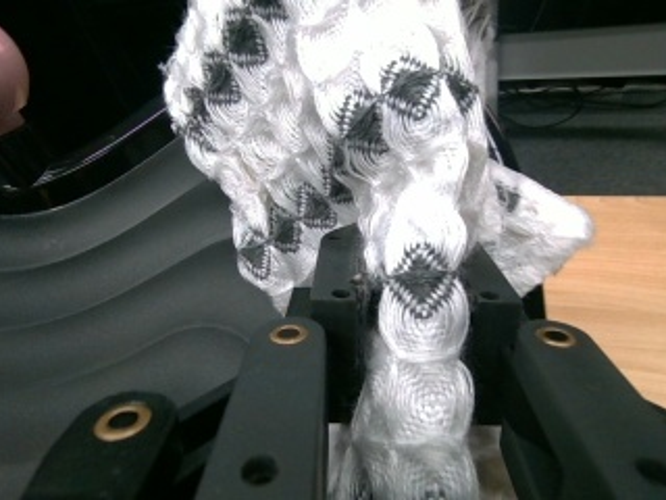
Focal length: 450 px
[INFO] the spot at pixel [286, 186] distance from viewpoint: 11.6cm
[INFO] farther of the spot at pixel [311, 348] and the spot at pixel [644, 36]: the spot at pixel [644, 36]
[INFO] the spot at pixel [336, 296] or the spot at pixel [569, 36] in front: the spot at pixel [336, 296]
